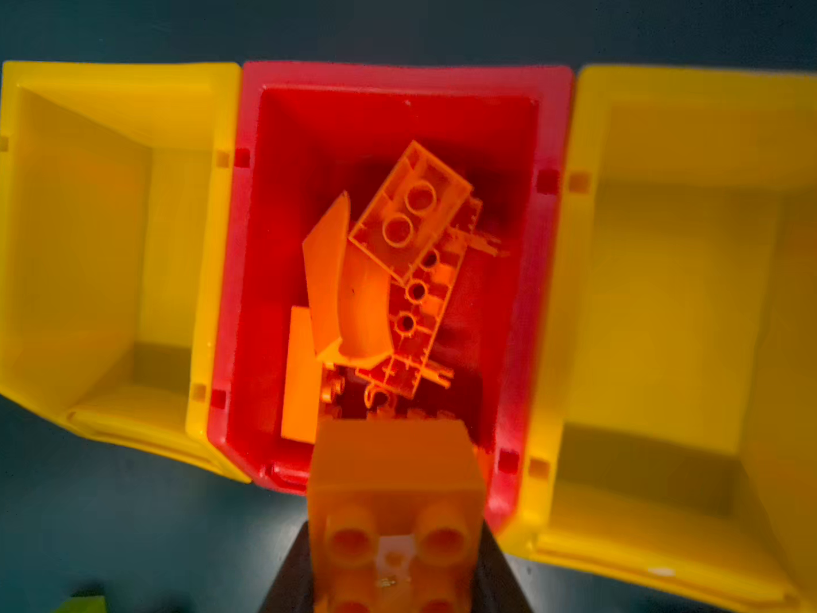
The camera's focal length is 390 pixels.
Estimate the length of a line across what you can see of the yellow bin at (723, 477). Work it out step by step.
True span ≈ 18.1 cm
Opposite edges: (711, 602), (732, 71)
Span in pixels = √((732 − 711)² + (602 − 71)²) = 531 px
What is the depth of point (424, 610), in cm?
7.4
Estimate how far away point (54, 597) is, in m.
0.28
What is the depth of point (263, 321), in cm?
17.1
